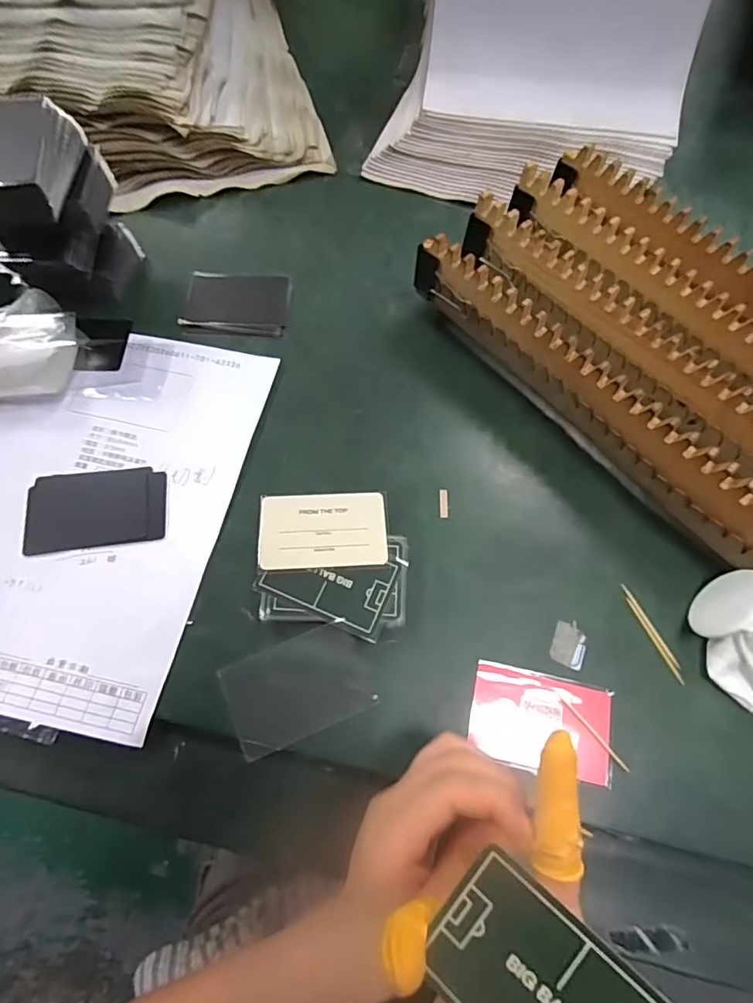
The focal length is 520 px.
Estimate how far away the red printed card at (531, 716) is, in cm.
32.6
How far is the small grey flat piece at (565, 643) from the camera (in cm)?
34.5
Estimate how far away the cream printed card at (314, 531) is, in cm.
35.4
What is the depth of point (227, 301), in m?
0.454
